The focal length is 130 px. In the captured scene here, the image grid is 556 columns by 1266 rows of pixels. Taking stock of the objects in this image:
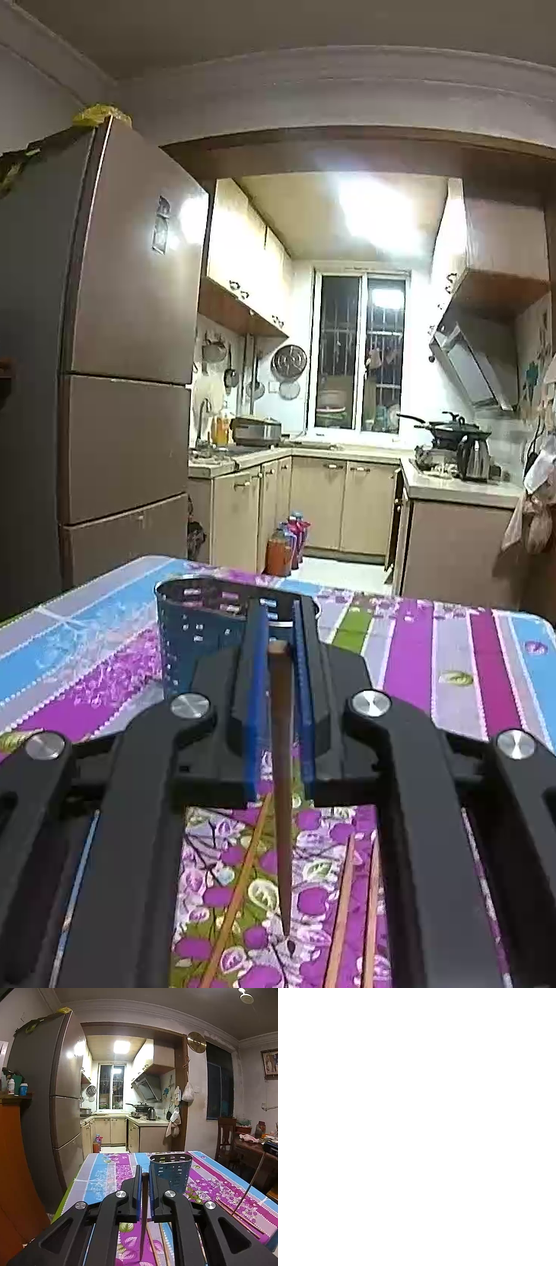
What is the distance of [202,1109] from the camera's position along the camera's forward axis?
67.84 inches

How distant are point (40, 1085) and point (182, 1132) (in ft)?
5.558

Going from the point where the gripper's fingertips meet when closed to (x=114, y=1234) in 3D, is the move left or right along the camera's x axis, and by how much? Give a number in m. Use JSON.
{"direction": "left", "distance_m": 0.017}

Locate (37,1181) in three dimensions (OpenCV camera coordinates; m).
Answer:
(-0.815, 0.417, 0.752)

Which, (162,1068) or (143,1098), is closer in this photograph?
(162,1068)

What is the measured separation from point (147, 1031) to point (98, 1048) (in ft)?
4.940

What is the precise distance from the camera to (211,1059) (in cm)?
175.0

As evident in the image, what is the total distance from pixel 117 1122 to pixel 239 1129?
2662 mm

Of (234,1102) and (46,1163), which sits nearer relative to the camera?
(46,1163)

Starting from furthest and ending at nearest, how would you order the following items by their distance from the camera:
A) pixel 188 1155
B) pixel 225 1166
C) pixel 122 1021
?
pixel 225 1166 → pixel 122 1021 → pixel 188 1155

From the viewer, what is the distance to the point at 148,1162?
0.702 meters

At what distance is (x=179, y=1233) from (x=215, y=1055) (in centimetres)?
252.2

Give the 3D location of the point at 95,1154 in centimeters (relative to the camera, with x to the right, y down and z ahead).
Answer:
(-27.0, 17.1, 78.5)

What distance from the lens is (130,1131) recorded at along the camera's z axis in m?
2.538

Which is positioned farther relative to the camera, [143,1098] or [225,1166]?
[143,1098]

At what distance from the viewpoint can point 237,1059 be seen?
178.8 cm

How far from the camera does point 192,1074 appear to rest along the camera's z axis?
5.252 feet

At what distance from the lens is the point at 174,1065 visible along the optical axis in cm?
182.4

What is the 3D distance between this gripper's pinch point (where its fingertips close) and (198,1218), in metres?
0.080

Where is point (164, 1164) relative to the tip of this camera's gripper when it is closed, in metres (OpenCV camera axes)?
(0.073, 0.071, 0.258)

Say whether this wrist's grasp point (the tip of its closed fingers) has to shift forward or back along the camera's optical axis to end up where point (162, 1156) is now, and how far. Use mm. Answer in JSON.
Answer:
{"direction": "forward", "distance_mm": 325}

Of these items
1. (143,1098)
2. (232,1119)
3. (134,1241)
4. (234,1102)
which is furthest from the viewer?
(143,1098)

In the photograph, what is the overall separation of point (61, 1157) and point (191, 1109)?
62.68 inches

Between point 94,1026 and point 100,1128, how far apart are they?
233.0 centimetres

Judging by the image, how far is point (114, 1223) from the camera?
0.049m

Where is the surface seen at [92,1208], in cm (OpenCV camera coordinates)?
(-2.8, 4.8, 6.3)

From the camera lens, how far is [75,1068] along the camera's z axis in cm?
100.2
